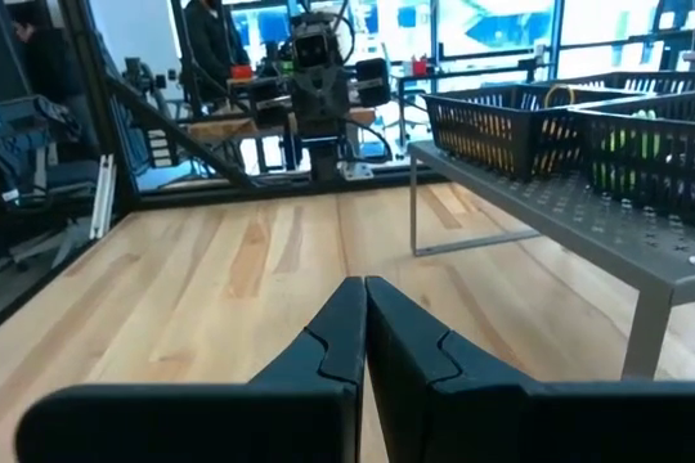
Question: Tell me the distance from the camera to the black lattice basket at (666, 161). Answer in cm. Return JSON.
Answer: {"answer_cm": 23}

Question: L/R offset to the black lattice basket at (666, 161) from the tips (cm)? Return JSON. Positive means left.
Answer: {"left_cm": -17}

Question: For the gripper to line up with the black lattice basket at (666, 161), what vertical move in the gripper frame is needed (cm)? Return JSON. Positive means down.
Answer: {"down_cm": -1}

